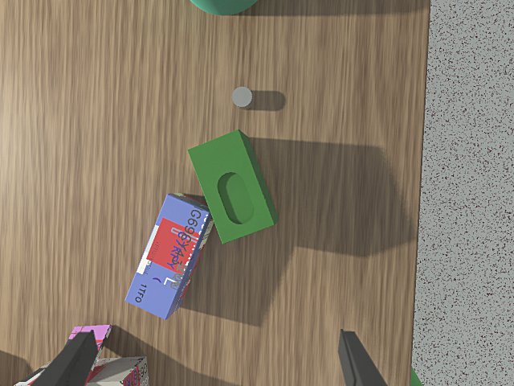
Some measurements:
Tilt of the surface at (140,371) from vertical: 0 deg
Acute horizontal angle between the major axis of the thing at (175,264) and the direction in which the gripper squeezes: 67 deg
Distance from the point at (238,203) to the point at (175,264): 8.5 centimetres
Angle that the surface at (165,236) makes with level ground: 0 deg
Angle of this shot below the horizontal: 83 deg
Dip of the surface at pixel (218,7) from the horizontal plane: 84 deg
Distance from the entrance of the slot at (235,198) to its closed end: 0.3 centimetres
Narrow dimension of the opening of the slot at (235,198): 2.4 centimetres
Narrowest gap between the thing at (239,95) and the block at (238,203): 2.7 centimetres
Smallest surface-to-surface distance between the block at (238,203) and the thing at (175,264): 0.5 centimetres
